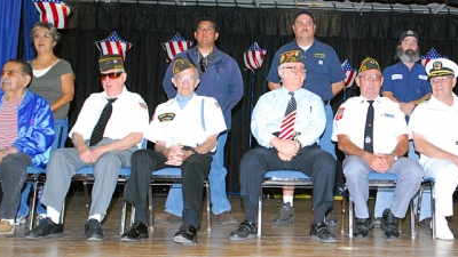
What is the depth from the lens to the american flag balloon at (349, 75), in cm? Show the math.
Edge pixels: (347, 59), (351, 87)
True size parallel to the image plane ≈ 37.4 cm
Size in the image = √((351 − 347)² + (87 − 59)²) = 28 px
Focal length ≈ 620 px
Depth = focal length × true size / size in the image = 620 × 37.4 / 28 = 828.1 cm
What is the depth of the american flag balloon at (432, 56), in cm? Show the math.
Edge pixels: (422, 65), (445, 56)
True size parallel to the image plane ≈ 32.5 cm
Size in the image = √((445 − 422)² + (65 − 56)²) = 25 px
Depth = focal length × true size / size in the image = 620 × 32.5 / 25 = 806.0 cm
